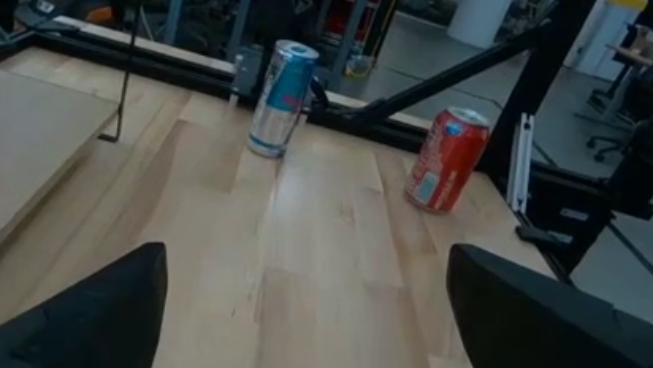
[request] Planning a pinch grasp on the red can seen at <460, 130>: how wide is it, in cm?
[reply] 6.2 centimetres
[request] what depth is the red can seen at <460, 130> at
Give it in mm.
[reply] 581 millimetres
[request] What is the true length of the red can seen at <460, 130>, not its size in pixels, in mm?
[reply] 128 millimetres
